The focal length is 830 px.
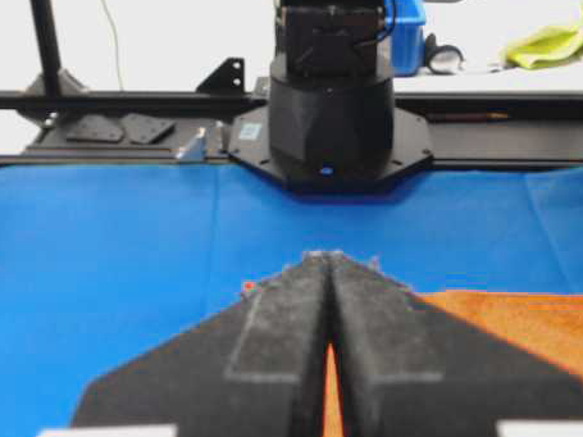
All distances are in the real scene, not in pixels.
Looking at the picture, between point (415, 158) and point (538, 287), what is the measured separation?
19.1 cm

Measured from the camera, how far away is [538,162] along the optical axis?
807 mm

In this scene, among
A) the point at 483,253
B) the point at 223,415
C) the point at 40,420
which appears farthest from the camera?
the point at 483,253

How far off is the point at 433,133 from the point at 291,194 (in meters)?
0.188

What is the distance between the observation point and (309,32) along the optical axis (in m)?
0.687

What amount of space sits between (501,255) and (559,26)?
1.954ft

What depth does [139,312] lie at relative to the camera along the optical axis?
2.014 ft

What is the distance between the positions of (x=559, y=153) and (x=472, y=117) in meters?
0.110

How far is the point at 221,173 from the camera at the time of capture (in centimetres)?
80.0

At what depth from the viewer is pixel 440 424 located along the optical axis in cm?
7.8

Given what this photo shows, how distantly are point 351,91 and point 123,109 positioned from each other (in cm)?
30.7

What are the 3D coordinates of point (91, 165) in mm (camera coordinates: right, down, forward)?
(-193, -51, 813)

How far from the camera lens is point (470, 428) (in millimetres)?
77

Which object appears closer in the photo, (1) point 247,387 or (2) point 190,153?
(1) point 247,387

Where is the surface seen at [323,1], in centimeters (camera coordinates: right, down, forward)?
(2.6, -17.6, 68.2)

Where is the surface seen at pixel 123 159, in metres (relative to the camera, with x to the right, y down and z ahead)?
(-0.165, -0.058, 0.827)

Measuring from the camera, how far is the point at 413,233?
0.705 meters

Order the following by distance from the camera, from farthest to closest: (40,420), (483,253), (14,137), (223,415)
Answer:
1. (14,137)
2. (483,253)
3. (40,420)
4. (223,415)

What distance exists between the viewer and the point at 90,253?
0.681m

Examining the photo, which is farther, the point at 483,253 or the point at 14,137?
the point at 14,137

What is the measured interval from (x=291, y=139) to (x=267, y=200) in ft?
0.196

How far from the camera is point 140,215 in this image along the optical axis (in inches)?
28.88
